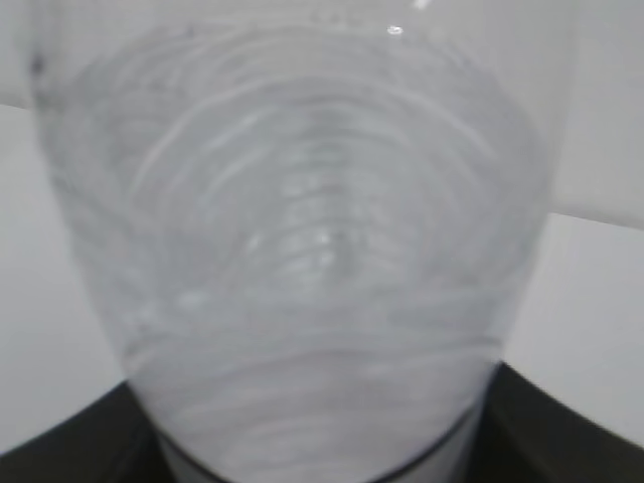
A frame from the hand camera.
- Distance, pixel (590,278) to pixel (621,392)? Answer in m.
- Estimated: 0.097 m.
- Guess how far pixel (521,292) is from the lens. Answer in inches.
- The camera is 13.6 in from pixel (521,292).
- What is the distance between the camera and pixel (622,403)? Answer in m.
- About 0.287 m.
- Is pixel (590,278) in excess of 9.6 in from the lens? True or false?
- True
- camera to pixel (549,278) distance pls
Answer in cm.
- 36.2 cm from the camera.
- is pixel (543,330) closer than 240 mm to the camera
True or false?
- False
